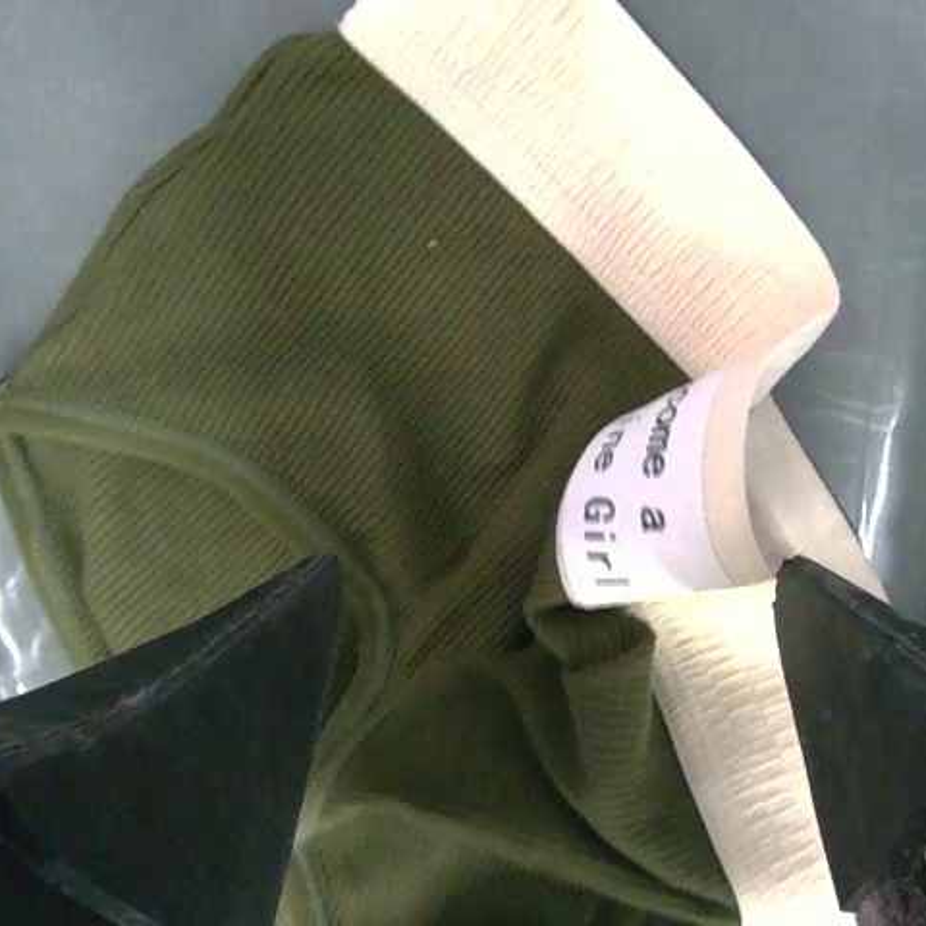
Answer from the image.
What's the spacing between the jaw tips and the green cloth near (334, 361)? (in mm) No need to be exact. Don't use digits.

sixty millimetres

